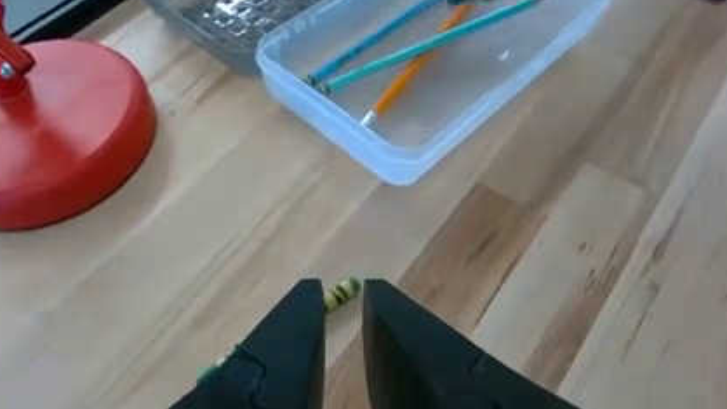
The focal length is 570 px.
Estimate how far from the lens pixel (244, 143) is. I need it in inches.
About 13.9 in.

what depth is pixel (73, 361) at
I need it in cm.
I'd estimate 26.1 cm.

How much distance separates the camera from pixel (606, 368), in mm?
It's roughly 273 mm from the lens.

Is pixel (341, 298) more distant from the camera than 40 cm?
No.

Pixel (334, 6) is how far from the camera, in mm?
Roughly 383 mm from the viewpoint.

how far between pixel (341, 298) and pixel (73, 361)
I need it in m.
It's about 0.136 m.

